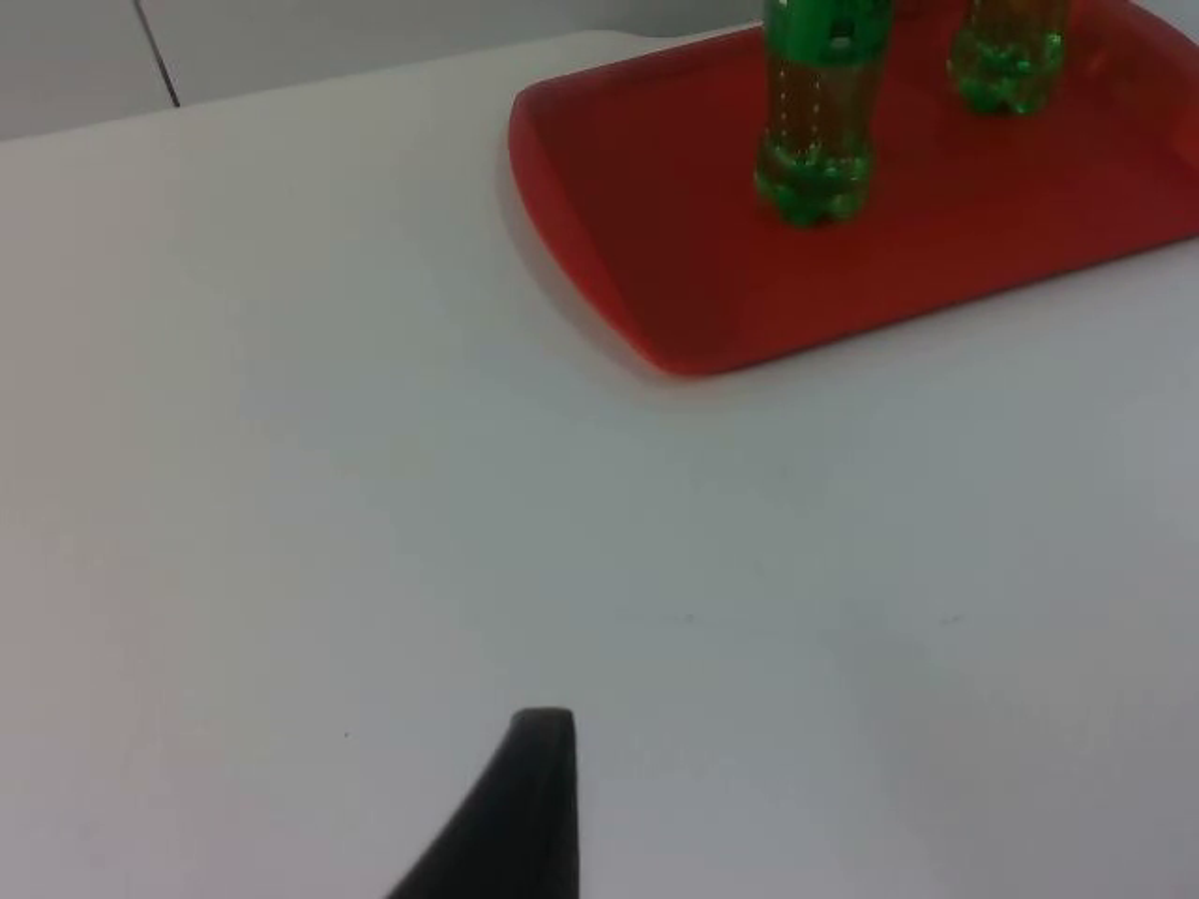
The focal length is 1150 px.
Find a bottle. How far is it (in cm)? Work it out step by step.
Position in the image: (827, 45)
Opposite edges: (769, 108), (872, 114)
Size in pixels = sqrt((872 - 769)^2 + (114 - 108)^2) = 103 px
Physical size: about 5.0 cm
Distance from the camera = focal length * physical size / size in pixels = 1150 * 5.0 / 103 = 55.8 cm
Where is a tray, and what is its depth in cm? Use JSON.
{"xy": [630, 150], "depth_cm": 65.3}
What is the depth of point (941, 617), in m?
0.46
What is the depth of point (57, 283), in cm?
60.7
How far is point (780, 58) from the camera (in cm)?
53.8
